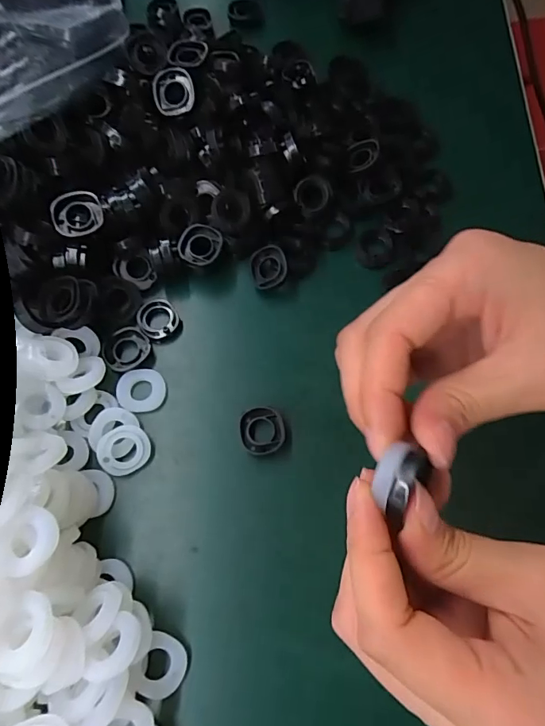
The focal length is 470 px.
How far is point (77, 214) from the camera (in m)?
0.25
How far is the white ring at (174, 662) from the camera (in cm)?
21.6
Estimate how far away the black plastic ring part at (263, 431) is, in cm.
25.7
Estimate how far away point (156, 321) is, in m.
0.28
